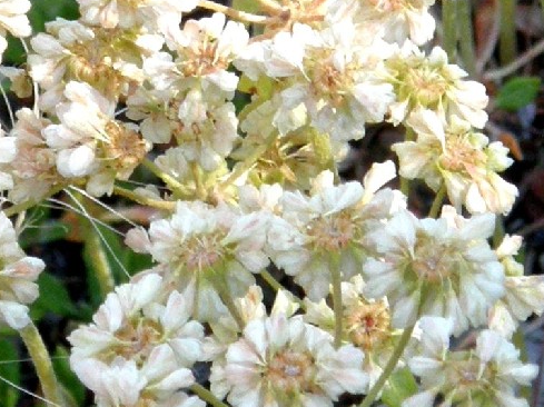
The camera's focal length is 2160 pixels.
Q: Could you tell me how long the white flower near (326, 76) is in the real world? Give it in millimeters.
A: Around 24 millimeters long.
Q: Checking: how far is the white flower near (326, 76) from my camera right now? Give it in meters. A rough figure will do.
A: The camera is 0.33 meters from the white flower near (326, 76).
